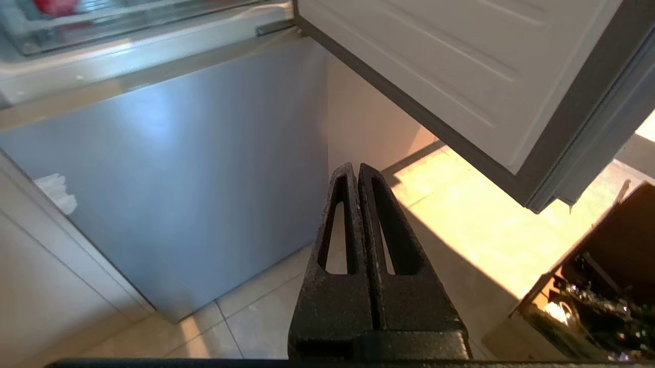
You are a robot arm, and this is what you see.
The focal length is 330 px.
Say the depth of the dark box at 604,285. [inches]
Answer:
Roughly 42.1in
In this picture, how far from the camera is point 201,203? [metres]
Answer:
Roughly 0.787m
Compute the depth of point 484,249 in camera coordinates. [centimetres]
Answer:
Roughly 122.9cm
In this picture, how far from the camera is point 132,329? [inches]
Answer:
Roughly 41.9in
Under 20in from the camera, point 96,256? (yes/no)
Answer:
No
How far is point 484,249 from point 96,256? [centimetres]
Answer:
Roughly 123.0cm
